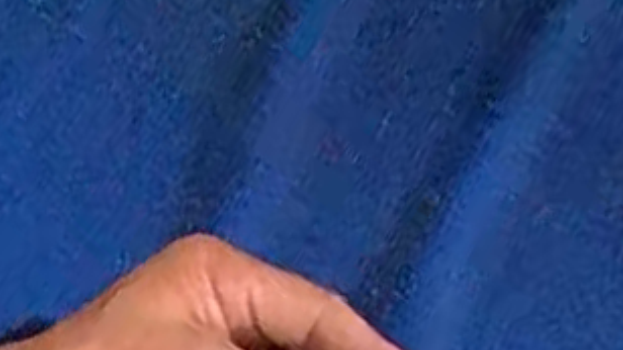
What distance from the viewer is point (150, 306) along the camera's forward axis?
0.346m

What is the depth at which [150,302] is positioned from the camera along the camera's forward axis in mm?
347

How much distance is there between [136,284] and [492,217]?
0.307m

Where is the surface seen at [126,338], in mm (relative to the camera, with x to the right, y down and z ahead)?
(-53, 47, 338)

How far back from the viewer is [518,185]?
59.3cm

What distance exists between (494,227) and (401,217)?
0.075 m

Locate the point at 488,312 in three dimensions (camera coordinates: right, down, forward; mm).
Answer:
(96, 75, 660)

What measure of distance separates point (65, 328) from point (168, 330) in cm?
3.2

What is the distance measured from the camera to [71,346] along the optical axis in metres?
0.340

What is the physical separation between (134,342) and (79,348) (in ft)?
0.053

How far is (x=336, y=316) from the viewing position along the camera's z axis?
0.360m

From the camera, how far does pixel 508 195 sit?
60.4 centimetres

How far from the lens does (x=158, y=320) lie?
13.55 inches

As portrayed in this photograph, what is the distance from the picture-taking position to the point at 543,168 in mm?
575

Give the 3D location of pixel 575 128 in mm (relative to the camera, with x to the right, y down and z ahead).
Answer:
(113, -20, 522)

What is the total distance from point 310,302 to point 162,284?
46mm

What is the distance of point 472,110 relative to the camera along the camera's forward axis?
58.6cm
